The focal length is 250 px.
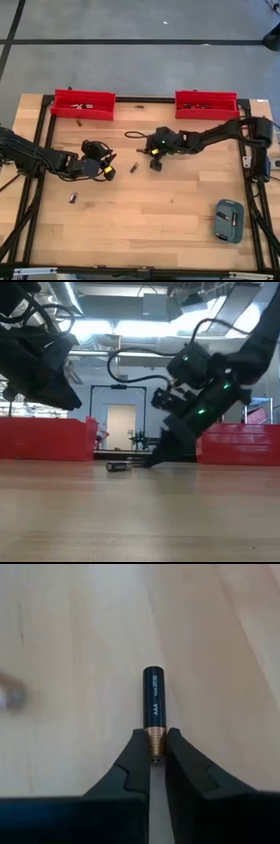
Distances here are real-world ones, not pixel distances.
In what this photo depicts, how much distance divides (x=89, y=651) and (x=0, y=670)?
0.044 meters

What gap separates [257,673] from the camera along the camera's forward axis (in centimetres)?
12.7

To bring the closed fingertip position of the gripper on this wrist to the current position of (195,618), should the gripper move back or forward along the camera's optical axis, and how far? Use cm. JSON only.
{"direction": "forward", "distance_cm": 2.9}

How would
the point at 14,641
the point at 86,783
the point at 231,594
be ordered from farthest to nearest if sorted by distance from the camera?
the point at 231,594, the point at 14,641, the point at 86,783

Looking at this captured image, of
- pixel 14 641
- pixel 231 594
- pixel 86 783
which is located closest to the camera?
pixel 86 783

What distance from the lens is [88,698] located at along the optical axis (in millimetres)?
116

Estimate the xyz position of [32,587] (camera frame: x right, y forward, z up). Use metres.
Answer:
(-0.061, 0.139, 0.066)

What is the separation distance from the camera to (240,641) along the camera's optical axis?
5.28 inches

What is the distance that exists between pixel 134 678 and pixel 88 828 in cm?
9.2

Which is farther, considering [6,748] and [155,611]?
[155,611]

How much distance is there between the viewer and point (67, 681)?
0.119 meters

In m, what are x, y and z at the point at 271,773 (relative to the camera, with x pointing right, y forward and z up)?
(0.056, 0.109, -0.030)

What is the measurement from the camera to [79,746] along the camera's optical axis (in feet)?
0.354

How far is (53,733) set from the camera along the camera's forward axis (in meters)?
0.109

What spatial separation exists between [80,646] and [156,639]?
0.039 meters

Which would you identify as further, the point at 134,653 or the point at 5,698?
the point at 134,653

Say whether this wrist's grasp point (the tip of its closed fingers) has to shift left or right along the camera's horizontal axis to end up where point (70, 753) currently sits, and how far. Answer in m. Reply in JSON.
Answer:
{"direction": "left", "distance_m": 0.036}

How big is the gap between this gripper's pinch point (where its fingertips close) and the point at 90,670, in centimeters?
4.8

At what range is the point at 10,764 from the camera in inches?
4.07

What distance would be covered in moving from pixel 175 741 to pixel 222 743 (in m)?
0.031

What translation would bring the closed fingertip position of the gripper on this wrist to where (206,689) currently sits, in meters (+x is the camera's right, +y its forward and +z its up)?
(0.025, 0.013, 0.026)

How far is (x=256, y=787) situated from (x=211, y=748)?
2.4cm

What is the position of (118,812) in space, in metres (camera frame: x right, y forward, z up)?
(-0.003, 0.034, -0.015)

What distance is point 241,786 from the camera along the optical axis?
0.063 m

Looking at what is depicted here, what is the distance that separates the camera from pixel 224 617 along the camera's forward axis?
0.140 m

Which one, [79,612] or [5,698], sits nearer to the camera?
[5,698]

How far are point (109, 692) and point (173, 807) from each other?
0.058 meters
